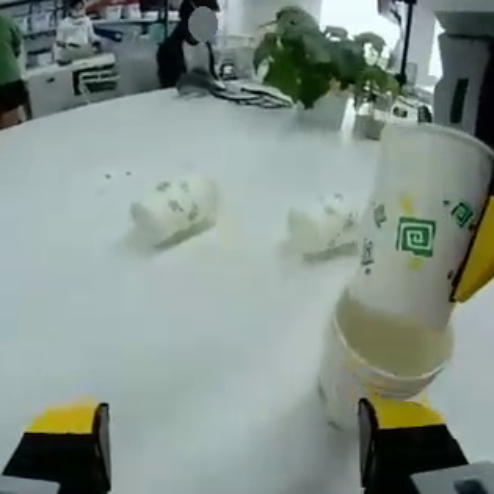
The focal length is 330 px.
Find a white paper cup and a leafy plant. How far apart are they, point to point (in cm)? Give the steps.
White paper cup: pixel (181, 207), depth ≈ 35.4 cm
Leafy plant: pixel (312, 61), depth ≈ 66.7 cm
Offset across the image ≈ 46.5 cm
Depth offset = 66.7 - 35.4 = 31.3 cm
Straight-line distance = √(offset across the image² + depth offset²) = √(46.5² + 31.3²) = 56.1 cm
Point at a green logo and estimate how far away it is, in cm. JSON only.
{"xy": [414, 234], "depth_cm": 12.4}
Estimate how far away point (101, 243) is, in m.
0.366
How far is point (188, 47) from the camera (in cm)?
151.0
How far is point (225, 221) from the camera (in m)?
0.415
